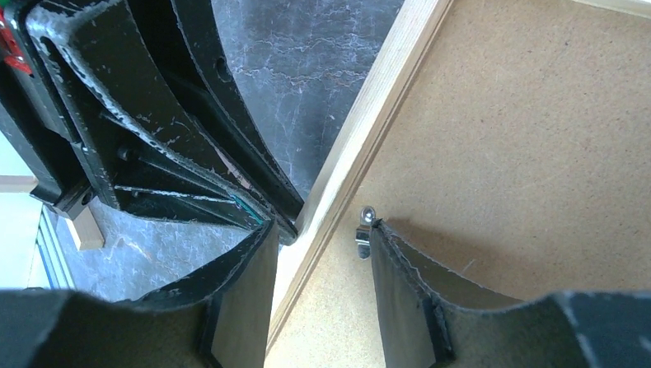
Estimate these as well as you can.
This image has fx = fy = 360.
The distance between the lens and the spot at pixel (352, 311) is 16.2 centimeters.
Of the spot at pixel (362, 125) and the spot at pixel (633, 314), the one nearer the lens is the spot at pixel (633, 314).
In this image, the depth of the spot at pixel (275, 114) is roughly 21.6 centimeters.
